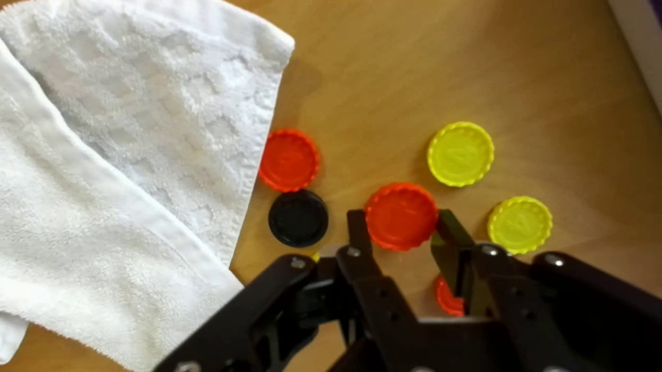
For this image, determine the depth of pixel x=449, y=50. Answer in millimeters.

173 millimeters

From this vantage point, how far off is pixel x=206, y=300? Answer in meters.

0.211 meters

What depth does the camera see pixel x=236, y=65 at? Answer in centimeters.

15.4 centimeters

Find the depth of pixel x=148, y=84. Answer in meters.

0.158 meters

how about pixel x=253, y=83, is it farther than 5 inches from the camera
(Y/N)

Y

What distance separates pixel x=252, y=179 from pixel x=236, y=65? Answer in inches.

2.2 inches

